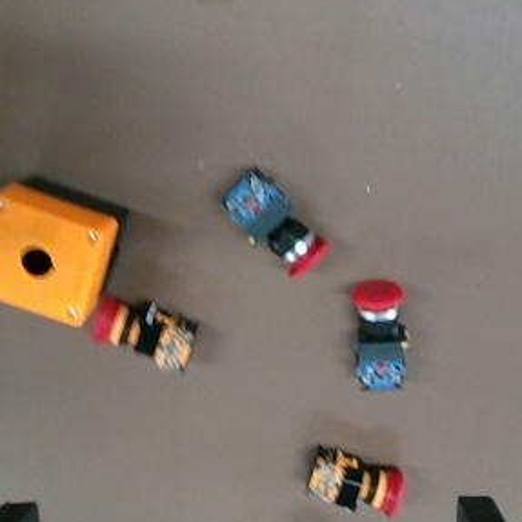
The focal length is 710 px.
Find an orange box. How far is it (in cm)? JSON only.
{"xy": [46, 250], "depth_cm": 46.3}
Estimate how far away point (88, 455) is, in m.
0.59
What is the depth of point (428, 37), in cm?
46.9
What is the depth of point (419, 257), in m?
0.52
